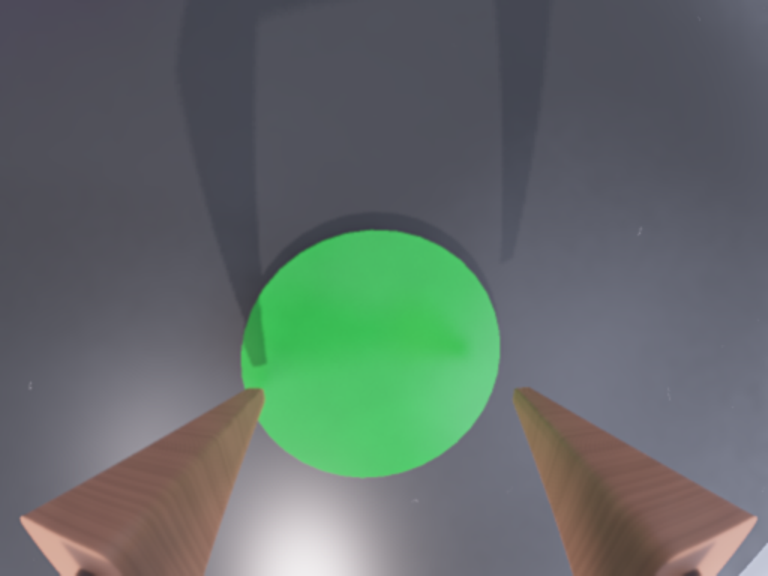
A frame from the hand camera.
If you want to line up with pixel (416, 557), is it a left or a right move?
right
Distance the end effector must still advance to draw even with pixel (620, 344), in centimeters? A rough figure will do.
roughly 4cm
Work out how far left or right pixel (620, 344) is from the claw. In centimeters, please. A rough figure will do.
right: 11cm
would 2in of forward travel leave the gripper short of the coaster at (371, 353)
nope
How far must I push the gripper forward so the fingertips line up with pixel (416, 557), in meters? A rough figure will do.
roughly 0.01m
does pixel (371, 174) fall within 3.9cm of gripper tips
nope
